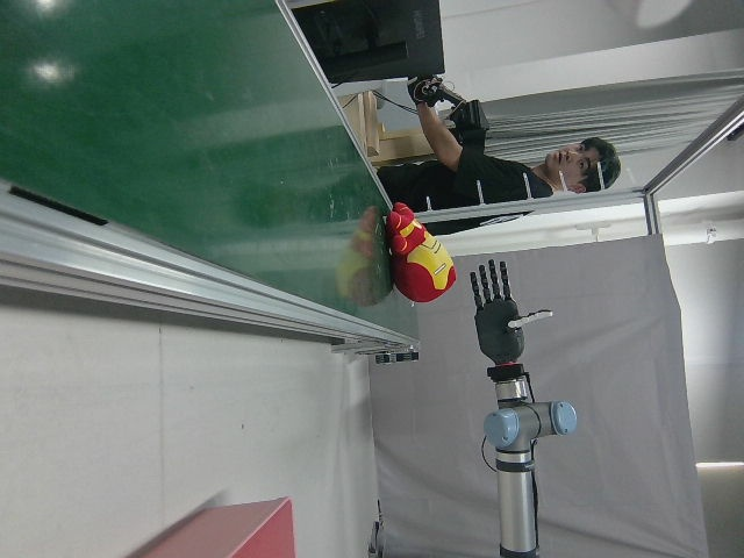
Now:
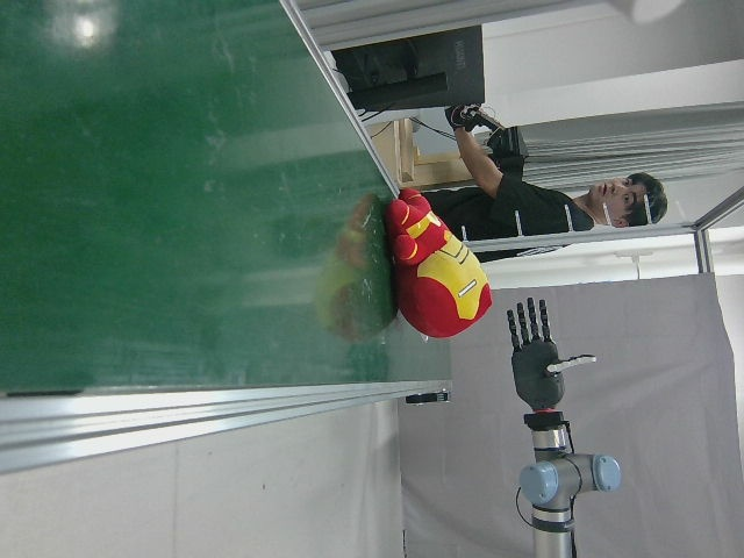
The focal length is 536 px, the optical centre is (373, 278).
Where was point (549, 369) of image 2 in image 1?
[509, 325]
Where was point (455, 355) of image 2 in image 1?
[422, 319]
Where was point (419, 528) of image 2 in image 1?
[392, 485]
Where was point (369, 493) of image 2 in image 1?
[343, 448]
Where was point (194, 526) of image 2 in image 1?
[180, 451]
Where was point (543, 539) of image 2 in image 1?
[506, 480]
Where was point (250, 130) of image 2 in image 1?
[227, 53]
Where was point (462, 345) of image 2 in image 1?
[428, 310]
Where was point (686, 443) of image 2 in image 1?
[638, 392]
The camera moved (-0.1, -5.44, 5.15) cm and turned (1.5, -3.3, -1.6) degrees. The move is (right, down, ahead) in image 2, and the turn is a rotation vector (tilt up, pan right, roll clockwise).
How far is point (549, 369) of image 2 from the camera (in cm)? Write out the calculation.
Match in image 1: (509, 325)
Lens distortion: small
Without the rotation = (509, 325) rotated by (-1.5, 3.3, 1.6) degrees = (541, 344)
Shift in y = 344 - 369 = -25 px
Pixels from centre = 344 - 278 = 66 px
Depth = (focal length * move down - pixels from centre * move ahead) / shift = (536 * (-5.44) - 66 * 5.15) / (-25) = (-2915.84 - 339.9) / (-25) = -3255.74 / (-25) = 130.2 cm
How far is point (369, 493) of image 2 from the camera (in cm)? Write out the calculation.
Match in image 1: (343, 448)
Lens distortion: small
Without the rotation = (343, 448) rotated by (-1.5, 3.3, 1.6) degrees = (369, 463)
Shift in y = 463 - 493 = -30 px
Pixels from centre = 463 - 278 = 185 px
Depth = (focal length * move down - pixels from centre * move ahead) / shift = (536 * (-5.44) - 185 * 5.15) / (-30) = (-2915.84 - 952.75) / (-30) = -3868.59 / (-30) = 129.0 cm
